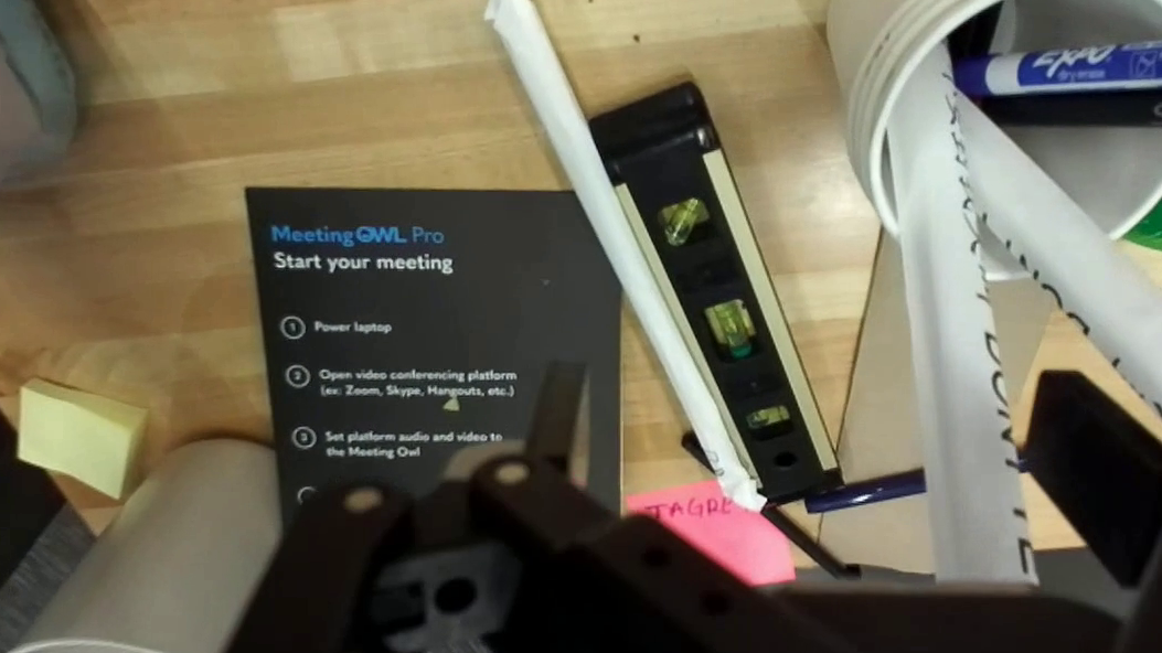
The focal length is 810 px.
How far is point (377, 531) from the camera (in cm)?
9.9
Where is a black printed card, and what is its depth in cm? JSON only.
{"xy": [476, 308], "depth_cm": 33.0}
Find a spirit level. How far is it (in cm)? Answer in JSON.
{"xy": [718, 302], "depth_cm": 32.6}
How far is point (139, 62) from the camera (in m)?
0.29
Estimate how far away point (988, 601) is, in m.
0.09
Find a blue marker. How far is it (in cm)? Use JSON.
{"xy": [1161, 64], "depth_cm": 17.5}
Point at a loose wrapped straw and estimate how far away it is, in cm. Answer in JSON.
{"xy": [627, 246], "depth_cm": 30.7}
